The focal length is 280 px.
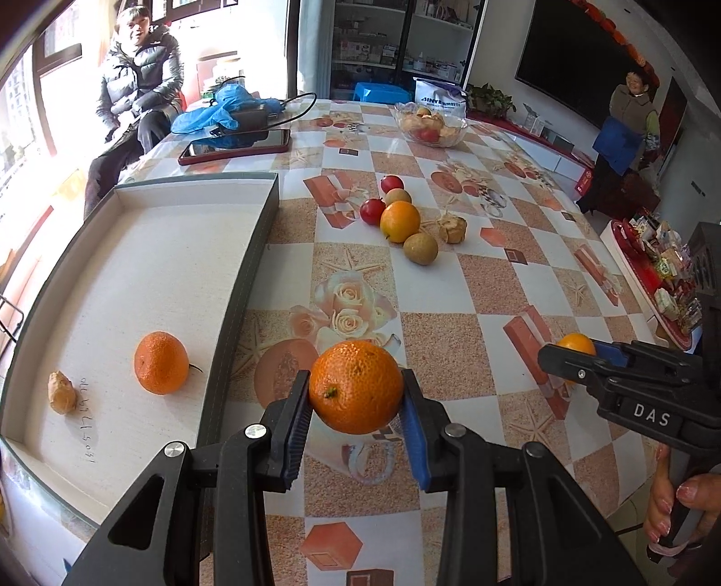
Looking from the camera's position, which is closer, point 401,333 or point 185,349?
point 185,349

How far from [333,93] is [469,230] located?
1.719 meters

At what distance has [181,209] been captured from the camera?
0.237m

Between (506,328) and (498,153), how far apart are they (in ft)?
1.371

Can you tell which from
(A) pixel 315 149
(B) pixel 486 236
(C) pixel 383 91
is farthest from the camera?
(C) pixel 383 91

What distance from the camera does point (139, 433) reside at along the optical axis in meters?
0.113

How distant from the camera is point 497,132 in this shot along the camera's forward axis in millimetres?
538

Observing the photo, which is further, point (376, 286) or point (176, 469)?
point (376, 286)

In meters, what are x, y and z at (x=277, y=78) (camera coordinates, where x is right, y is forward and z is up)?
(-0.428, 1.113, 1.154)

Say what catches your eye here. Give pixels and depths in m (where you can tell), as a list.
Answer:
- brown kiwi-like fruit (420, 248): 0.212 m
- glass fruit bowl (430, 124)
- bumpy mandarin (355, 387): 0.093 m
- blue bag (225, 112): 0.334 m
- phone (234, 146): 0.322 m
- white tray (130, 280): 0.177 m

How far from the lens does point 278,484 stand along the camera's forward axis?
0.060 metres

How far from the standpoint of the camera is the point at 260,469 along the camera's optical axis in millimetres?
62

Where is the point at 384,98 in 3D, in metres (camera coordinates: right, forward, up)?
(0.130, 1.213, 1.030)

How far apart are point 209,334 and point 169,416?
0.201ft

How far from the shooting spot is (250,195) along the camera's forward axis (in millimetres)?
242

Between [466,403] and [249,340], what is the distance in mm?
146

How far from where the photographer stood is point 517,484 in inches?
2.27

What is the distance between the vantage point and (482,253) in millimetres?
250
